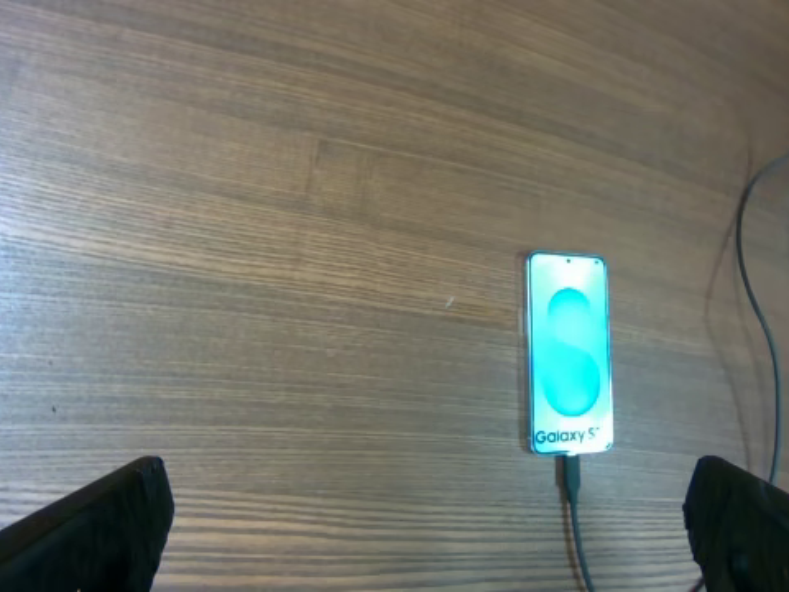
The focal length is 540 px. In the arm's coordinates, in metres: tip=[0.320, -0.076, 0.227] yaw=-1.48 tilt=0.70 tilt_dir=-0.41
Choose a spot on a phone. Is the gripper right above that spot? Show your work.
Phone: pixel (569, 336)
Spot straight below the gripper: (279, 406)
Gap right in the picture ≈ 0.204 m
Gap up in the picture ≈ 0.048 m
Picture right, in the arm's axes = (cos(yaw), sin(yaw)) = (cos(-1.48), sin(-1.48)) = (0.091, -0.996)
Picture up, in the arm's axes = (-sin(yaw), cos(yaw)) = (0.996, 0.091)
Move = gap right × picture right + gap up × picture up = 0.204 × (0.091, -0.996) + 0.048 × (0.996, 0.091) = (0.066, -0.199) m
Target = tip + move = (0.320, -0.076) + (0.066, -0.199) = (0.386, -0.275) m
Distance to move = √(0.066² + (-0.199)²) = 0.210 m
Lined up (within 0.02 m)? 0.210 ≥ 0.02, so no
